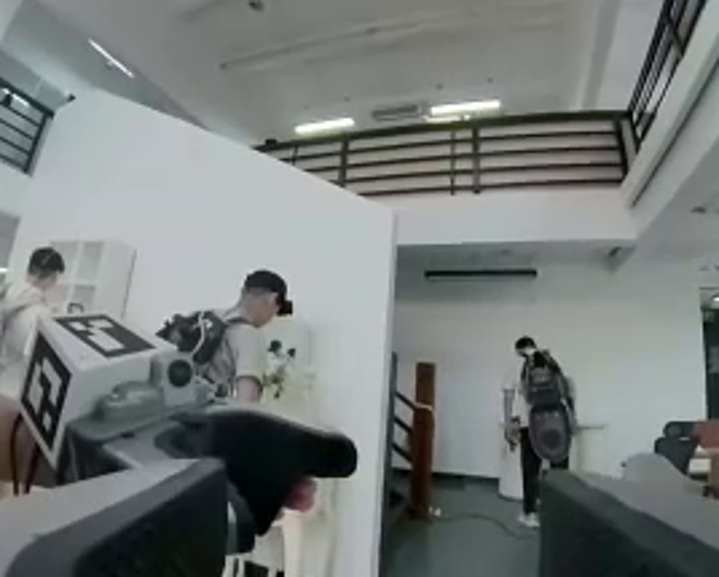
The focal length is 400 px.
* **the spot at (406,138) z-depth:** 4.0 metres
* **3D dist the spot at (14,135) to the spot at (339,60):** 4.7 metres
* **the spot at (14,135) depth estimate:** 3.9 metres
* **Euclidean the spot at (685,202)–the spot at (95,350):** 3.3 metres
